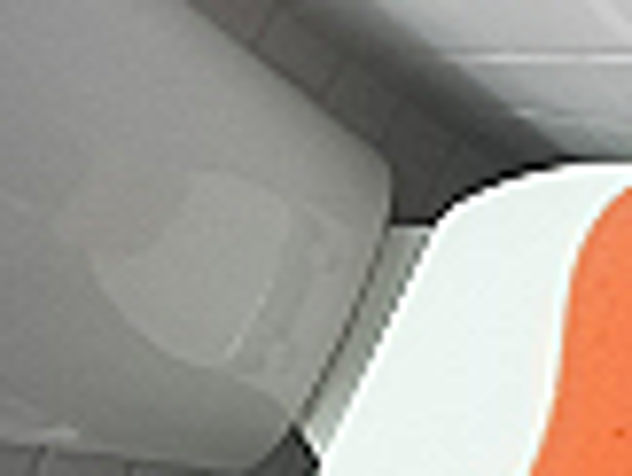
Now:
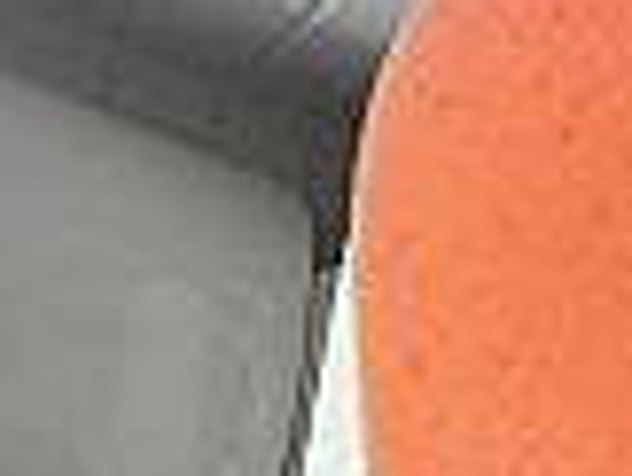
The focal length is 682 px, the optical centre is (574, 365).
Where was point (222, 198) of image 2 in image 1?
[341, 156]
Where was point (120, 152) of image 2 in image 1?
[283, 105]
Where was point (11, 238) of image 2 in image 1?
[203, 152]
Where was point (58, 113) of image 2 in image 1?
[250, 67]
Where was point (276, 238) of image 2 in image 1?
[371, 194]
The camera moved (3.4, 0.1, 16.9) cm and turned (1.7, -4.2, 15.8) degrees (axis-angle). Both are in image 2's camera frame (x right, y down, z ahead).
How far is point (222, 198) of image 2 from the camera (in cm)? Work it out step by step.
In image 1: (341, 156)
Lens distortion: small
Without the rotation = (341, 156) rotated by (-1.7, 4.2, -15.8) degrees = (353, 245)
Shift in x = 353 - 222 = 131 px
Pixels from centre = 353 - 574 = -221 px
Depth = (focal length * move right - pixels from centre * move ahead) / shift = (682 * 3.4 - (-221) * 16.9) / 131 = (2318.8 - (-3734.9)) / 131 = 6053.7 / 131 = 46.2 cm
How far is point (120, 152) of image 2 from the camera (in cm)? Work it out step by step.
In image 1: (283, 105)
Lens distortion: small
Without the rotation = (283, 105) rotated by (-1.7, 4.2, -15.8) degrees = (288, 214)
Shift in x = 288 - 120 = 168 px
Pixels from centre = 288 - 574 = -286 px
Depth = (focal length * move right - pixels from centre * move ahead) / shift = (682 * 3.4 - (-286) * 16.9) / 168 = (2318.8 - (-4833.4)) / 168 = 7152.2 / 168 = 42.6 cm
